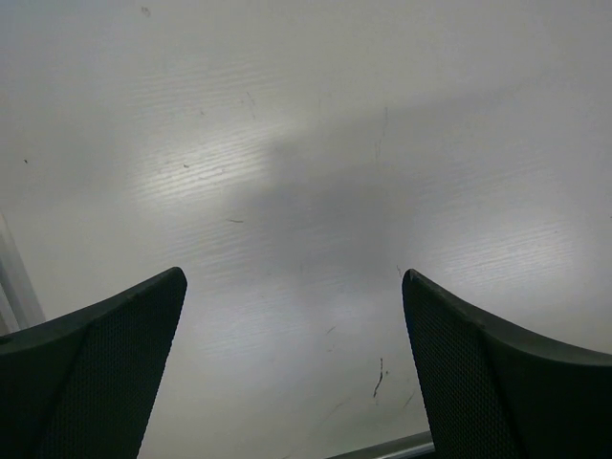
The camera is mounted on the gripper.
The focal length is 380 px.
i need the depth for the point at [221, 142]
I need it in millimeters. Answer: The distance between the lens and the point at [221, 142] is 296 mm.
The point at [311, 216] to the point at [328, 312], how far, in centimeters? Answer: The 3D distance between the point at [311, 216] and the point at [328, 312] comes to 8.6 cm.
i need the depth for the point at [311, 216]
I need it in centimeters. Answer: The point at [311, 216] sits 31.2 cm from the camera.
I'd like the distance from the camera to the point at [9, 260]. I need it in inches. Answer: Looking through the camera, the point at [9, 260] is about 12.0 in away.
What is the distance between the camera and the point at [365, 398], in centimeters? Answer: The point at [365, 398] has a depth from the camera of 34.8 cm.
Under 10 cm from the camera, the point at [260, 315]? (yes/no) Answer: No.
